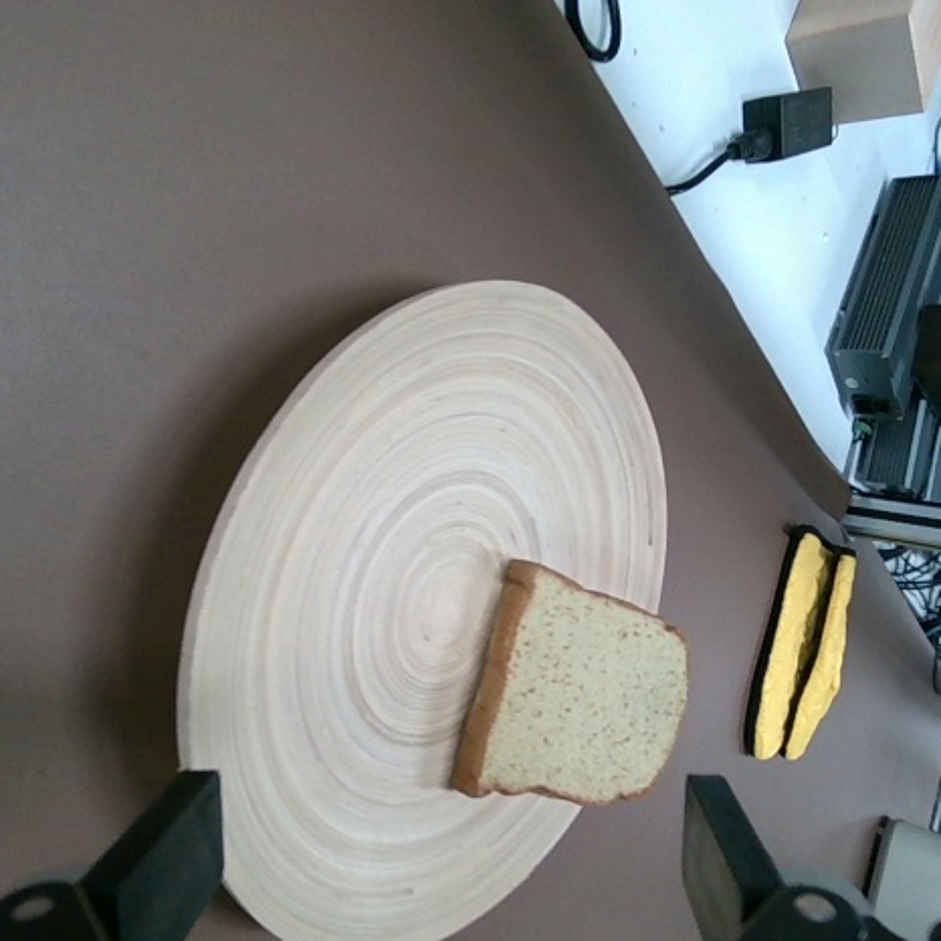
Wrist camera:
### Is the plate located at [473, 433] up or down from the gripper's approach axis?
Up.

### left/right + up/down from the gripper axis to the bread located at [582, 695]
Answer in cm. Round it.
5 cm to the right; 7 cm down.

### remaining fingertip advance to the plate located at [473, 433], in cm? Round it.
21 cm.

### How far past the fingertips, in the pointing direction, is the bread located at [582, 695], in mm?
249 mm.

